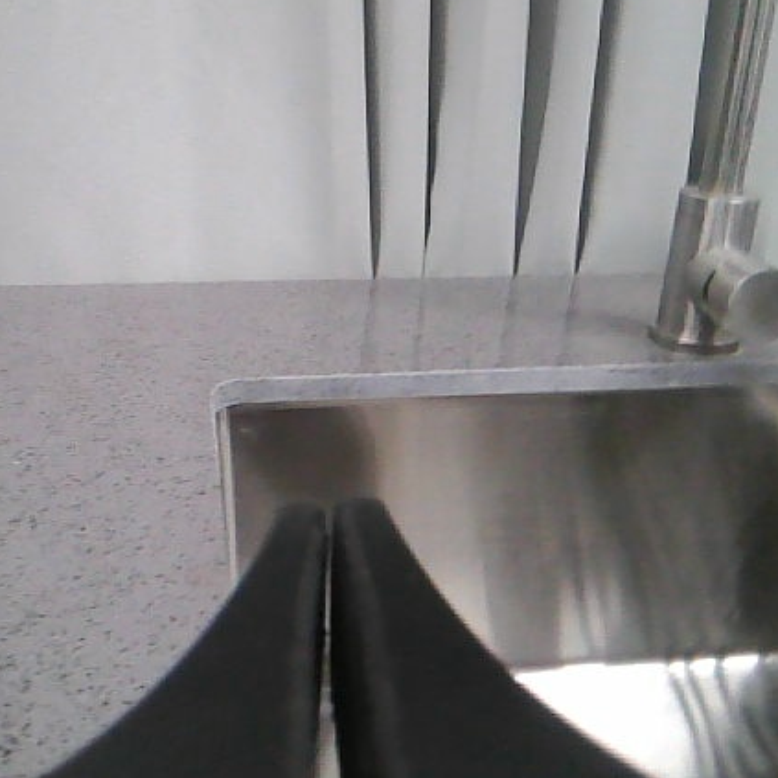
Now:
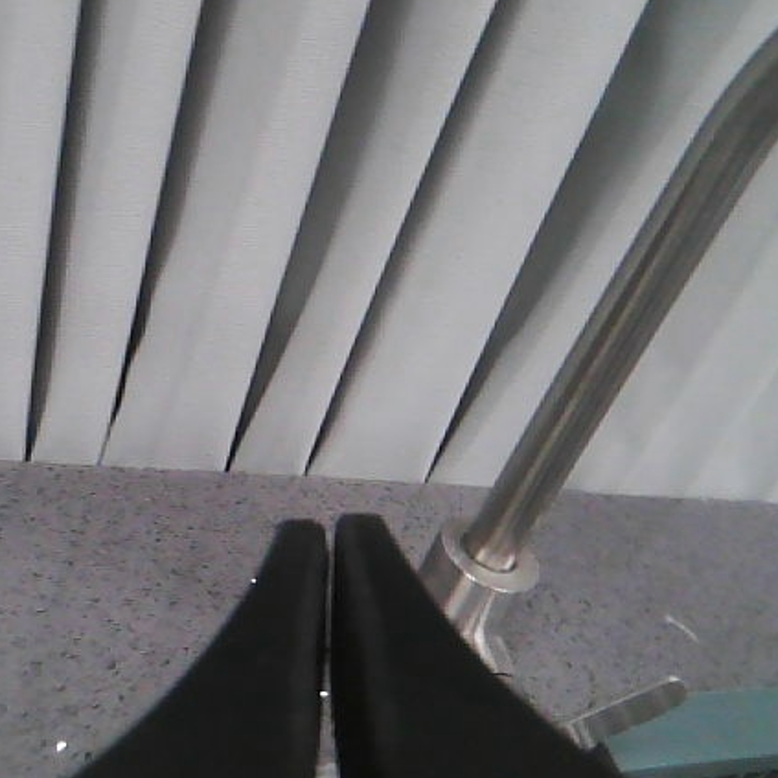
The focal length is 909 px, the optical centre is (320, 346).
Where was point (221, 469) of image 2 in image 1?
[511, 273]
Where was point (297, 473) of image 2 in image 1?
[570, 269]
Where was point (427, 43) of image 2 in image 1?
out of view
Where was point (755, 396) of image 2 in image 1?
out of view
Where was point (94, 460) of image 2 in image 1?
[420, 273]
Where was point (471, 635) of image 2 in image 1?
[719, 249]
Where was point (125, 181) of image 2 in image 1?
[408, 48]
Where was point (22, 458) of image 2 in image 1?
[373, 276]
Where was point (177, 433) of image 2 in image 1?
[473, 244]
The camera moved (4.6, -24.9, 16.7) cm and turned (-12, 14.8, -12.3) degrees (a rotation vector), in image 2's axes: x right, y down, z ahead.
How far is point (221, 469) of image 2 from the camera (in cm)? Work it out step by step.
In image 1: (511, 273)
Lens distortion: small
With the camera's turn undone = (511, 273) rotated by (12, -14.8, 12.3) degrees = (309, 98)
Disparity in y = 98 - 469 = -371 px
Pixels from centre = 98 - 346 = -248 px
Depth = (focal length * move down - pixels from centre * move ahead) / disparity = (909 * (-24.9) - (-248) * 16.7) / (-371) = (-22634.1 - (-4141.6)) / (-371) = -18492.5 / (-371) = 49.8 cm
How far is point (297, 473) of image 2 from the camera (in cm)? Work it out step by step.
In image 1: (570, 269)
Lens distortion: small
With the camera's turn undone = (570, 269) rotated by (12, -14.8, 12.3) degrees = (365, 109)
Disparity in y = 109 - 473 = -364 px
Pixels from centre = 109 - 346 = -237 px
Depth = (focal length * move down - pixels from centre * move ahead) / disparity = (909 * (-24.9) - (-237) * 16.7) / (-364) = (-22634.1 - (-3957.9)) / (-364) = -18676.2 / (-364) = 51.3 cm
